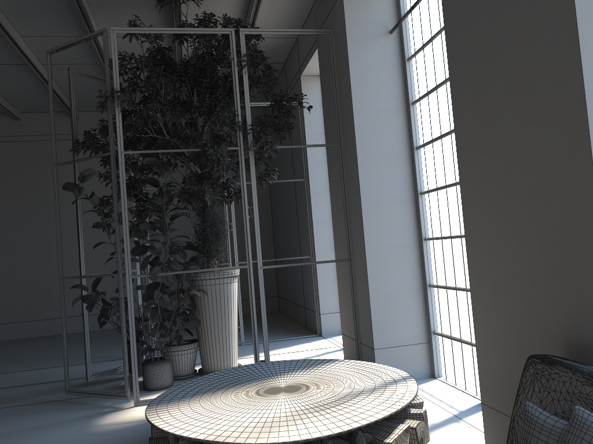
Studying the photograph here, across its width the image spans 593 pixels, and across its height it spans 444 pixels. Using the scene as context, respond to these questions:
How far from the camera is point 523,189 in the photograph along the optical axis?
2.40 m

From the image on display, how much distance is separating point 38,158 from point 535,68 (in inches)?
385

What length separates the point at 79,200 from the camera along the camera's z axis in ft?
17.9

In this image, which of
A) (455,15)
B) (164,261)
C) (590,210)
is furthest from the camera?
(164,261)

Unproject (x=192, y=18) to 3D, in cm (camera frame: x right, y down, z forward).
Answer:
(-133, -262, 659)

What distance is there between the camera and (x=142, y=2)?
609 centimetres

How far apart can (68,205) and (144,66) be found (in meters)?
5.73

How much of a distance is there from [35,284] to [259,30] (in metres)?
7.33

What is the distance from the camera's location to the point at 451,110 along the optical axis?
409 centimetres

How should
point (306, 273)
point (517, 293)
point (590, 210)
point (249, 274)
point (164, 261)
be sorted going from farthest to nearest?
1. point (306, 273)
2. point (249, 274)
3. point (164, 261)
4. point (517, 293)
5. point (590, 210)

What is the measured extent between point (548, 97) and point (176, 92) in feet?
11.7

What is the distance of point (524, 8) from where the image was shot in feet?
7.58

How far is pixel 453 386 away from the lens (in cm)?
430

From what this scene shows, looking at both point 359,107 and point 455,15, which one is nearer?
point 455,15

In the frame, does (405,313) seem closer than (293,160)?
Yes

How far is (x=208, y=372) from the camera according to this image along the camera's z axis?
5434 millimetres

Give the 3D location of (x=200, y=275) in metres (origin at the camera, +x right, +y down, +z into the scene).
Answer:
(-1.01, 0.56, 5.38)

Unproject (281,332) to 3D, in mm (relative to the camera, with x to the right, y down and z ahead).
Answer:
(-238, 1707, 7948)

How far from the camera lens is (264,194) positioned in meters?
10.8

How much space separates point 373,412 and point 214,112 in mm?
3872

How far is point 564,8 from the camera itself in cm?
207

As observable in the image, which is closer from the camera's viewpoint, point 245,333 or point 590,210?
point 590,210

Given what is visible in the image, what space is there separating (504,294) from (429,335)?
7.12 feet
